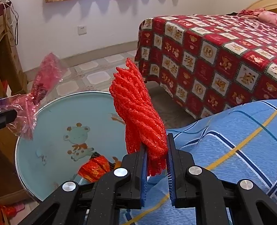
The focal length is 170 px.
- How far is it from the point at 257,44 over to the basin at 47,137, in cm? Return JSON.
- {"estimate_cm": 86.8}
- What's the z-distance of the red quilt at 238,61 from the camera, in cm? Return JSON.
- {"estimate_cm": 51.6}
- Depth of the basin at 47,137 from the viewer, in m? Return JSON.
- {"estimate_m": 0.295}
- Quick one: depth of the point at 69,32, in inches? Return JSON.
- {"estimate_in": 55.2}
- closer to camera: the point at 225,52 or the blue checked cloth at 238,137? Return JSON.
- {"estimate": "blue checked cloth at 238,137"}
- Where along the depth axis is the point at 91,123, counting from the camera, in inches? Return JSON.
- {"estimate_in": 13.6}
